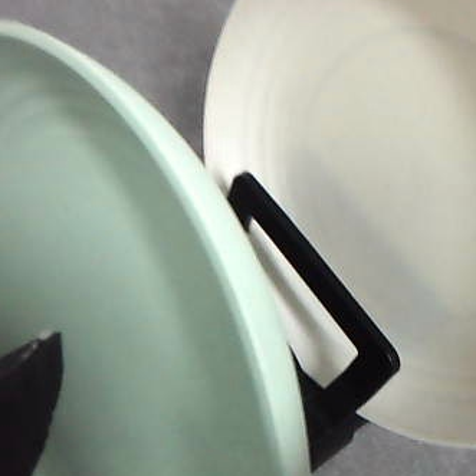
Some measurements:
Q1. The rack holder @ (319,291): left or right of the hand?
(1) left
(2) right
A1. 2

Q2. Check whether the green plate @ (59,291) sits less than 0.2 meters away from the jaw tips.
(1) Yes
(2) No
A2. 1

Q3. Estimate depth: the rack holder @ (319,291).
(1) 0.567 meters
(2) 0.277 meters
(3) 0.066 meters
(4) 0.135 meters
A3. 2

